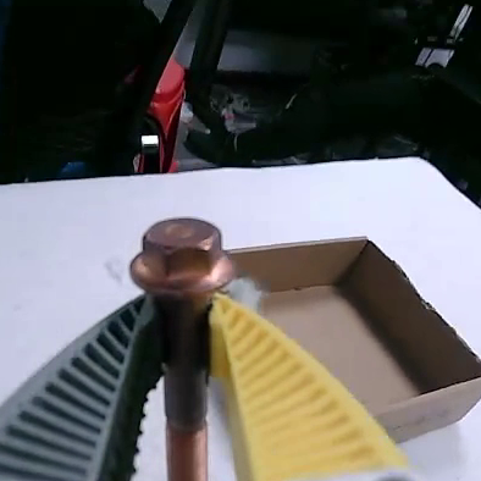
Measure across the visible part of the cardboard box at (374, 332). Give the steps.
True size: about 16.6 cm
Edge pixels: (284, 246), (462, 416)
Size in pixels = sqrt((462 - 284)^2 + (416 - 246)^2) = 246 px
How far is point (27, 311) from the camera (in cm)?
36.9
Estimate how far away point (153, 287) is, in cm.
11.0
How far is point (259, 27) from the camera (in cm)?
202.1
